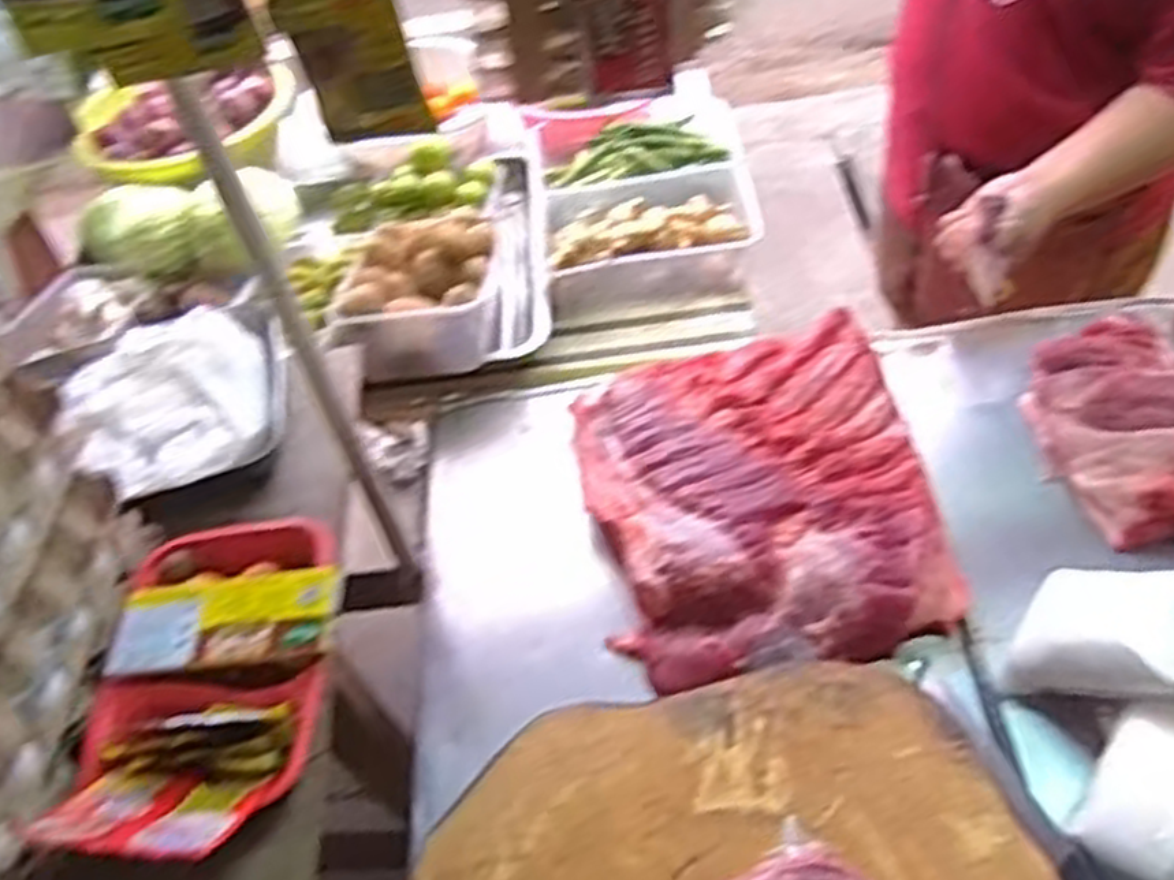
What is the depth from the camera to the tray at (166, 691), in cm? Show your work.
Opposite edges: (287, 520), (146, 863)
True size across the line of sight ≈ 24.3 cm
Size in pixels = √((287 − 146)² + (863 − 520)²) = 371 px
Focal length ≈ 1030 px
Distance from the camera = focal length × true size / size in pixels = 1030 × 24.3 / 371 = 67.5 cm
